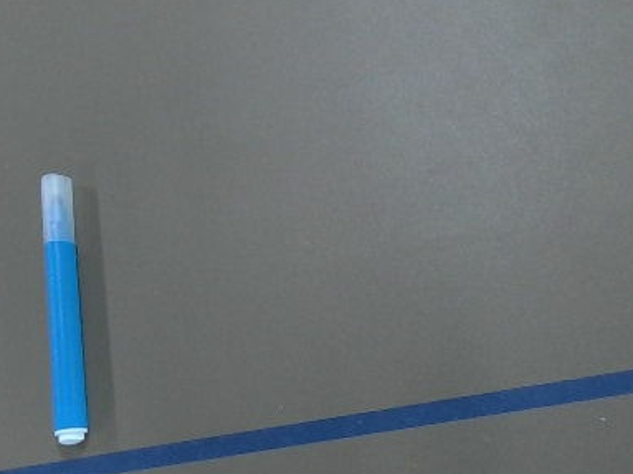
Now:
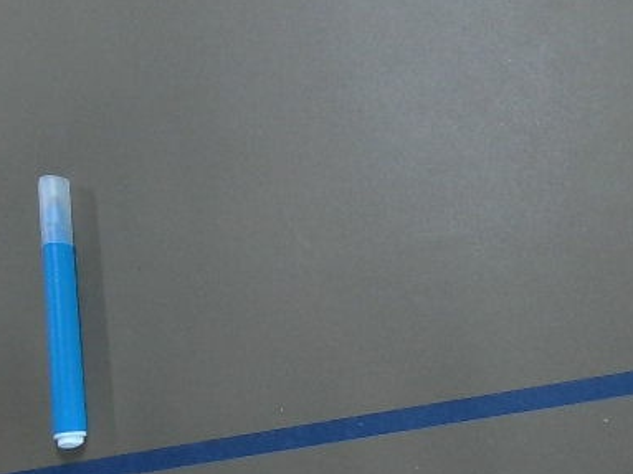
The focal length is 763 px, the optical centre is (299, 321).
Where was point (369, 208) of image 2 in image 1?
[369, 208]
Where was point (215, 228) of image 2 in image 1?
[216, 227]
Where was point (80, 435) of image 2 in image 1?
[81, 431]
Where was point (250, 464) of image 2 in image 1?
[249, 462]
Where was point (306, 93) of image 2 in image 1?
[307, 93]
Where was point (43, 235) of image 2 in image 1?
[45, 233]
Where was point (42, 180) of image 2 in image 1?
[44, 179]
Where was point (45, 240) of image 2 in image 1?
[47, 238]
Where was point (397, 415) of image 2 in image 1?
[396, 413]
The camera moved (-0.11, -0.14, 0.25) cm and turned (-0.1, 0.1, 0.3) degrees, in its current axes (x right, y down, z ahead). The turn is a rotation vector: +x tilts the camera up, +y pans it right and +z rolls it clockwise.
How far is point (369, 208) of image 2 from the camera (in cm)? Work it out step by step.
In image 1: (369, 208)
Lens distortion: small
Corrected for the turn = (369, 208) rotated by (0.1, -0.1, -0.3) degrees = (367, 206)
Disparity in x = 367 - 369 = -2 px, too small to triangulate
Depth ≈ 36.4 cm
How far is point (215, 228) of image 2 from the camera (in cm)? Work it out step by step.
In image 1: (216, 227)
Lens distortion: small
Corrected for the turn = (216, 227) rotated by (0.1, -0.1, -0.3) degrees = (214, 226)
Disparity in y = 226 - 228 = -2 px, too small to triangulate
Depth ≈ 37.2 cm
